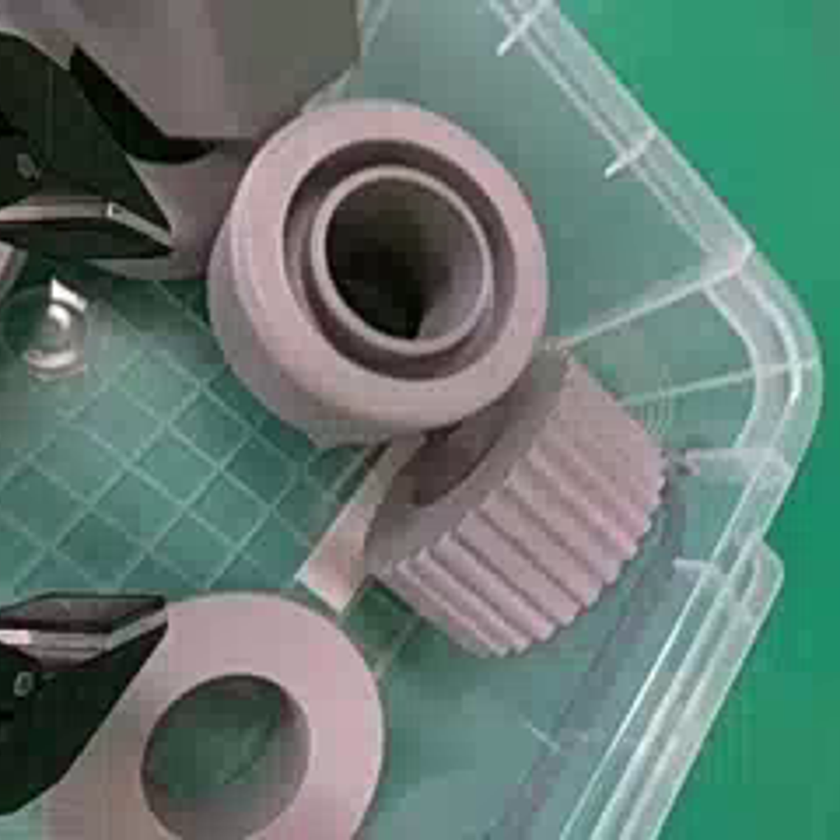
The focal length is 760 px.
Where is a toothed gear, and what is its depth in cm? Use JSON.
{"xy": [502, 551], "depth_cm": 23.5}
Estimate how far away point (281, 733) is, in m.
0.270
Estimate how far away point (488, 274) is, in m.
0.234
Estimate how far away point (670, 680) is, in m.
0.208
